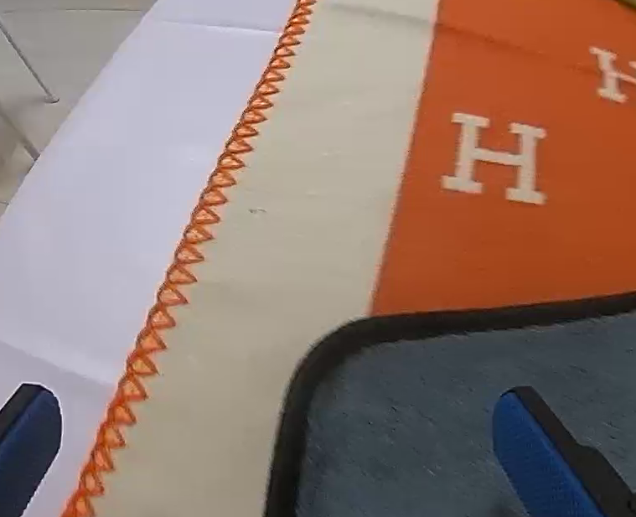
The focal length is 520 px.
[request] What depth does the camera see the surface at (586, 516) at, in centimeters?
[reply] 7.1 cm
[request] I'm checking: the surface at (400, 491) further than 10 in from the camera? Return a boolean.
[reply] false
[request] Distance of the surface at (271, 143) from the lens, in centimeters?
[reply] 22.1 cm
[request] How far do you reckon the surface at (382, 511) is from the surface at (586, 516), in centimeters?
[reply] 8.0 cm
